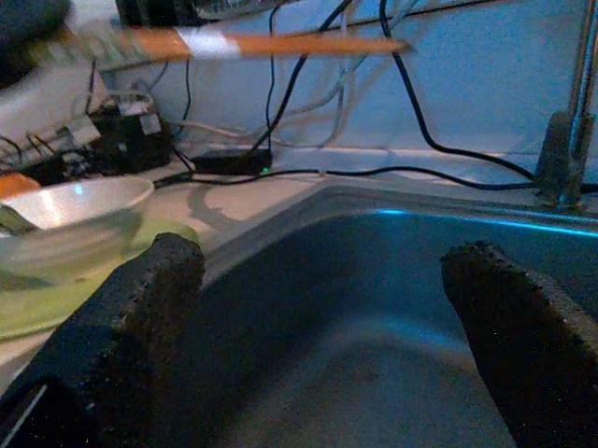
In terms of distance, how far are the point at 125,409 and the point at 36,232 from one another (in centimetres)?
25.6

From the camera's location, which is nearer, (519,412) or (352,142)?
(519,412)

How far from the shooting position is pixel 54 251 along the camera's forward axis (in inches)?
10.88

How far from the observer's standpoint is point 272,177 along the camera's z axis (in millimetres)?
574

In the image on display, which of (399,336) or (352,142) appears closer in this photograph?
(399,336)

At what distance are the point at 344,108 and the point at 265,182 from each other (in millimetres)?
154

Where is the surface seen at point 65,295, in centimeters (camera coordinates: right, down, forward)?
(-18.5, 6.0, 29.7)

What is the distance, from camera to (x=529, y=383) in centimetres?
7.1

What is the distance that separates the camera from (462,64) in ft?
1.300

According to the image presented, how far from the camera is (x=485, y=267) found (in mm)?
85

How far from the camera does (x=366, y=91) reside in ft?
1.554

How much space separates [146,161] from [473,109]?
0.568 metres

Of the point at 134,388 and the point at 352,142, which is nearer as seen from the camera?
the point at 134,388

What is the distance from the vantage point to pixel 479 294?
8.7 centimetres

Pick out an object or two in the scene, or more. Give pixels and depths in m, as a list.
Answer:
- green plate (55, 298): 0.295 m

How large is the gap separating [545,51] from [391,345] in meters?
0.341

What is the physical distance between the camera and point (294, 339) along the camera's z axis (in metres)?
0.409

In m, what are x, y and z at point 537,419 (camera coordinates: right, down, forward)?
(0.044, 0.037, 0.069)
